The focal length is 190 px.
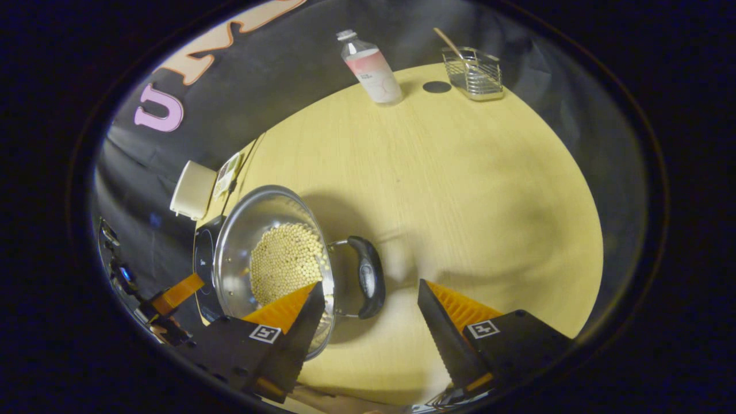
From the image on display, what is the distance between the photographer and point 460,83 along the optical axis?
8.10 inches

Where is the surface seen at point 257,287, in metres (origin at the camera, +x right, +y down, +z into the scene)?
(-0.207, 0.159, 0.274)

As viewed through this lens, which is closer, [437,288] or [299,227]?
[437,288]

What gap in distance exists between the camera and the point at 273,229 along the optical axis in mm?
292

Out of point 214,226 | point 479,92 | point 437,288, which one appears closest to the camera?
point 437,288

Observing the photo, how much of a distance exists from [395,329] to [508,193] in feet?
0.74

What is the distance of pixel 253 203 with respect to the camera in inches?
9.88

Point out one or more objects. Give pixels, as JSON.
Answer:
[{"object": "bottle", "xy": [372, 68]}]

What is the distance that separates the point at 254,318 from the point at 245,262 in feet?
0.87

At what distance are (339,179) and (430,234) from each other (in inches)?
6.43

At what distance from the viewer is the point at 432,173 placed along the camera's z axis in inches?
8.66

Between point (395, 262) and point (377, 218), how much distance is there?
0.219ft

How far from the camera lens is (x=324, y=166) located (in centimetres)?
30.3

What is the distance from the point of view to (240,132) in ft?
1.46

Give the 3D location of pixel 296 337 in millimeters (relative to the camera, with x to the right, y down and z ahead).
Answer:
(-40, 79, 74)

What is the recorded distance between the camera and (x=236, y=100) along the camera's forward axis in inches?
12.44

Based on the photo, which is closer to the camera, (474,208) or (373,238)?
(474,208)

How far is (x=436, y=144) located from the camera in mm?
229
